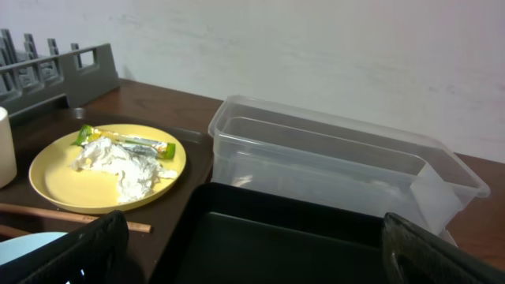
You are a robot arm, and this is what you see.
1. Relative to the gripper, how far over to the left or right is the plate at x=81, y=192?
To line the gripper up with the plate at x=81, y=192, it needs to move 8.1 in to the left.
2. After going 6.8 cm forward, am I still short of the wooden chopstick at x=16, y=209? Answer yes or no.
Yes.
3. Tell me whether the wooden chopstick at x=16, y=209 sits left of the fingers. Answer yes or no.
Yes.
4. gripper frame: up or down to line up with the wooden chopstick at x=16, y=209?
For pointing at the wooden chopstick at x=16, y=209, the required vertical shift in the end effector's frame is down.
